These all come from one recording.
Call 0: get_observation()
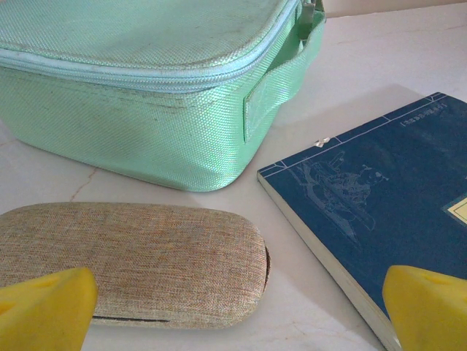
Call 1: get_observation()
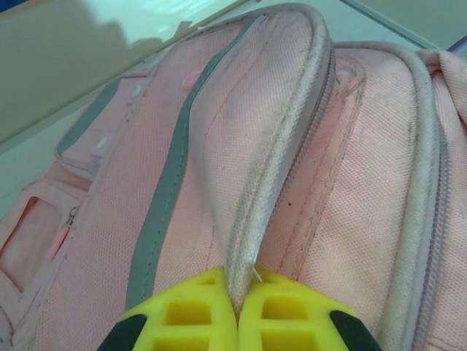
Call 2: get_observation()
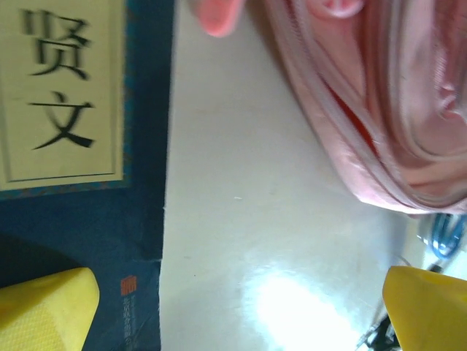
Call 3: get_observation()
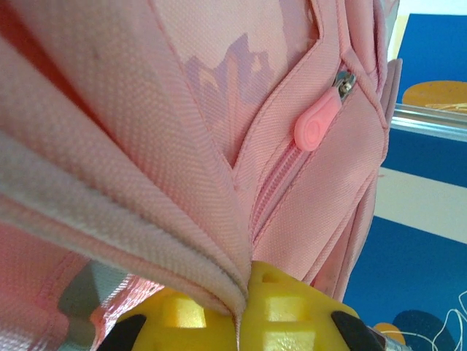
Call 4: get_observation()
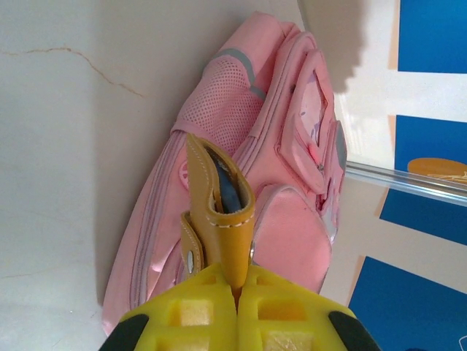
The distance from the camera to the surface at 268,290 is 7 centimetres.
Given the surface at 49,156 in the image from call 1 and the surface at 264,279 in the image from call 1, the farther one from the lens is the surface at 49,156 in the image from call 1.
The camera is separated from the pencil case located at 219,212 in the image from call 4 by 8 centimetres.
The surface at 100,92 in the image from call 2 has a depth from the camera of 9 centimetres.
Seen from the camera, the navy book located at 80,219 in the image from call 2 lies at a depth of 9 centimetres.
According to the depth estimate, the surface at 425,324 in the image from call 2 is 7 centimetres from the camera.
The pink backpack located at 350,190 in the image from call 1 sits 10 centimetres from the camera.
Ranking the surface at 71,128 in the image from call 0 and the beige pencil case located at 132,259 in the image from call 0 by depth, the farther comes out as the surface at 71,128 in the image from call 0.
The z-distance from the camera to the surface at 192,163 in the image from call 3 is 7 centimetres.
